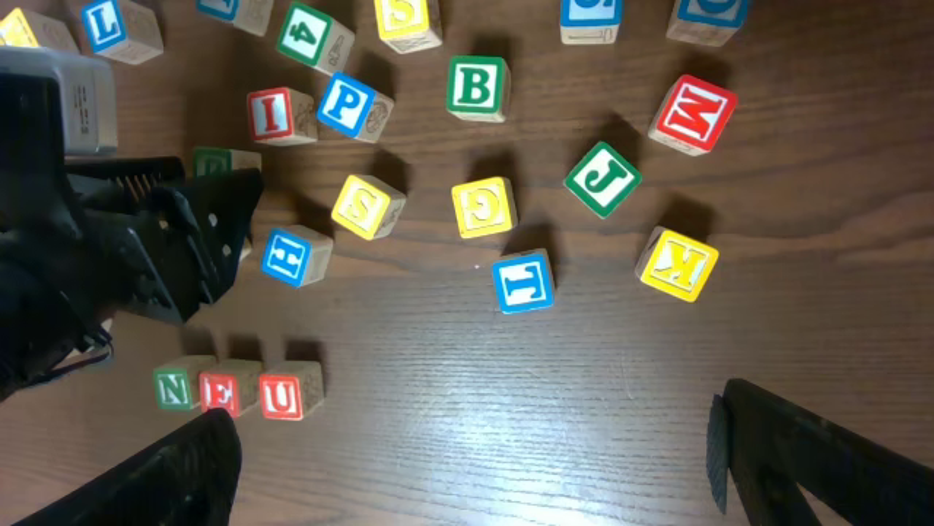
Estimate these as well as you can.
Which way, left or right, would I slide the gripper in a photo edit to move it away from the wooden cube at (283, 126)?
Answer:
Right.
Going straight to the wooden cube at (283, 126) from the yellow-faced cube at (679, 260), does the wrist move toward the image's right or left side?
Answer:
Left.
Which has fewer pixel columns between it and the image's right edge: the yellow-faced cube at (679, 260) or the block at (371, 202)?
Answer:
The yellow-faced cube.
